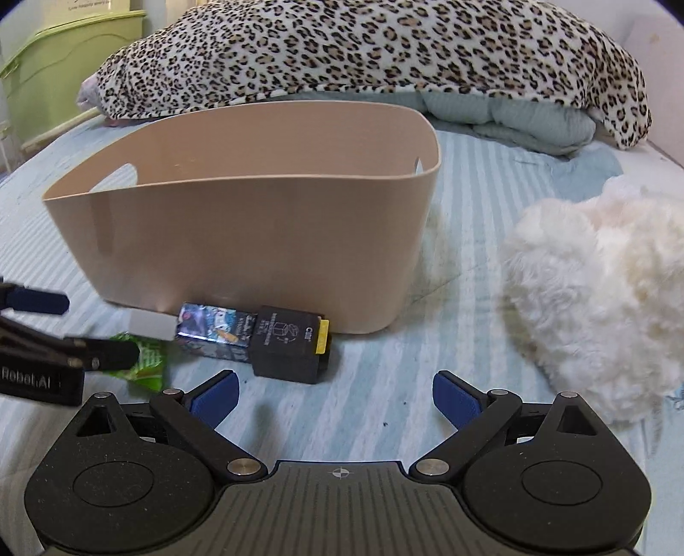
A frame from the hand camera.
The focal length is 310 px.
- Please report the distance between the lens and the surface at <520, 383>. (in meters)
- around 0.180 m
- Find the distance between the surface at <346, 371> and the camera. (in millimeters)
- around 194 mm
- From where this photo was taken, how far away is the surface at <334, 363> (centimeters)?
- around 19.8 cm
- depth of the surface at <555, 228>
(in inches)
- around 6.1 in
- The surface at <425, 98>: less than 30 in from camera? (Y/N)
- Y
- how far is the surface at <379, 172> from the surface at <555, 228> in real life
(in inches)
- around 7.6 in
